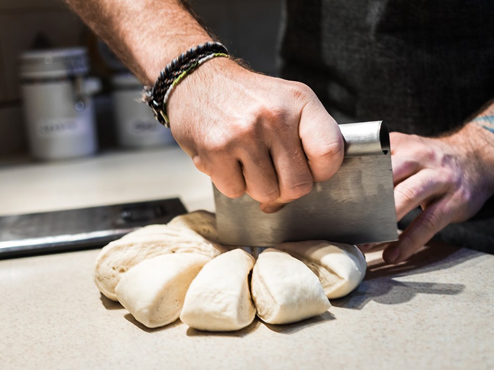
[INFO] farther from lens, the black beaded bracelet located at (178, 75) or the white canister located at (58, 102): the white canister
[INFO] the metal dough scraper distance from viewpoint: 74.8 centimetres
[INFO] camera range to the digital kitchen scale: 91.1 centimetres
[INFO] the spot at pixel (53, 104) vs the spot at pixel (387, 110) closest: the spot at pixel (387, 110)
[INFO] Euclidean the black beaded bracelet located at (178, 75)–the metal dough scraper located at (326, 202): 16.2 centimetres
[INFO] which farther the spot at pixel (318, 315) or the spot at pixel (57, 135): the spot at pixel (57, 135)
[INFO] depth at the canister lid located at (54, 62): 135.6 centimetres
